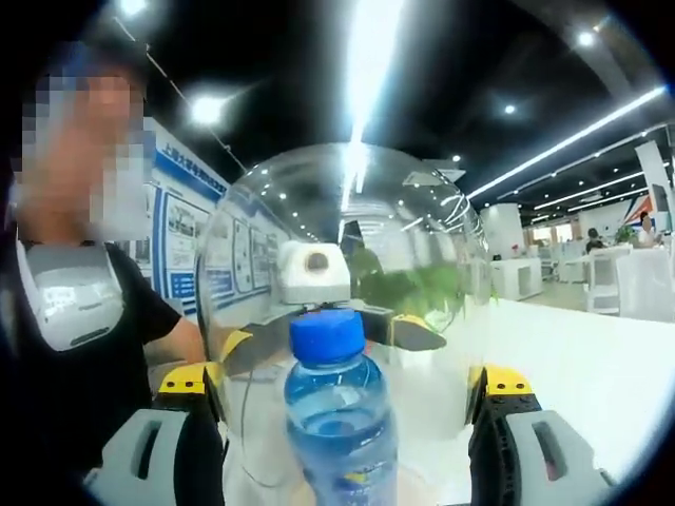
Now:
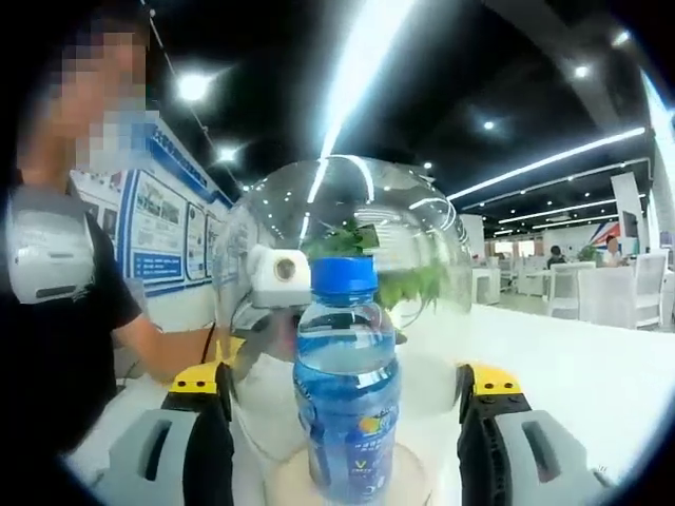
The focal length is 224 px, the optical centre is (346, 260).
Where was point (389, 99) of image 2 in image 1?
[406, 95]
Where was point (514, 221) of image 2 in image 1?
[549, 206]
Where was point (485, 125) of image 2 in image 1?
[506, 110]
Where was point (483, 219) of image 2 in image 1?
[519, 207]
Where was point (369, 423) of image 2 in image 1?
[355, 476]
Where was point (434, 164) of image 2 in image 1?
[462, 157]
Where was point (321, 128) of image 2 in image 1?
[342, 132]
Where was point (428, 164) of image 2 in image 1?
[457, 157]
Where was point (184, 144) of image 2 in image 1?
[209, 165]
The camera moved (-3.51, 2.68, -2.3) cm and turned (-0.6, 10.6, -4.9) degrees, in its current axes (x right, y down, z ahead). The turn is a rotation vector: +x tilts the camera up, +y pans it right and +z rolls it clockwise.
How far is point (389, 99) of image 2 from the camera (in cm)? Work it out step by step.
Match in image 1: (406, 95)
Lens distortion: too large to triangulate
Estimated depth: about 205.1 cm
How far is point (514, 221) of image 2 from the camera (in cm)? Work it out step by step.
Match in image 1: (549, 206)
Lens distortion: too large to triangulate
Estimated depth: about 502.4 cm
